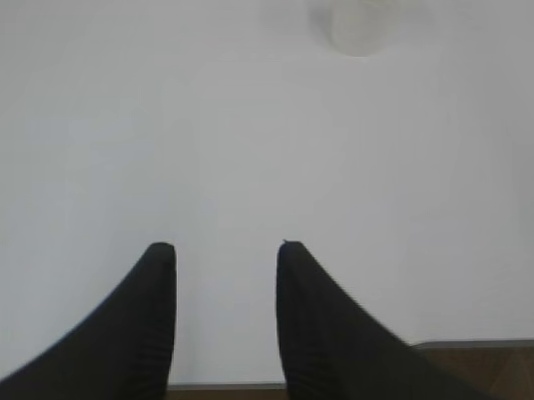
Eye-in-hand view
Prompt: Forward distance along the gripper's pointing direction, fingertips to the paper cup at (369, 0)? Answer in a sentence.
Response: In the pointing direction, the distance still to close between the jaws and the paper cup at (369, 0) is 14 inches.

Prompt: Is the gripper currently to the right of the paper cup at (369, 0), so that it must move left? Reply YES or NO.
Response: NO.

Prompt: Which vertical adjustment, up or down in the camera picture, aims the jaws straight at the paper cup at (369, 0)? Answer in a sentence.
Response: Pointing the TCP at the paper cup at (369, 0) means moving it in the image up.

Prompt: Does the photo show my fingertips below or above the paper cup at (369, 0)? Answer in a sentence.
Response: In the photo, the fingertips are below the paper cup at (369, 0).

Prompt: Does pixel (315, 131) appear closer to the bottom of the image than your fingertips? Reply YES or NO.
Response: NO.

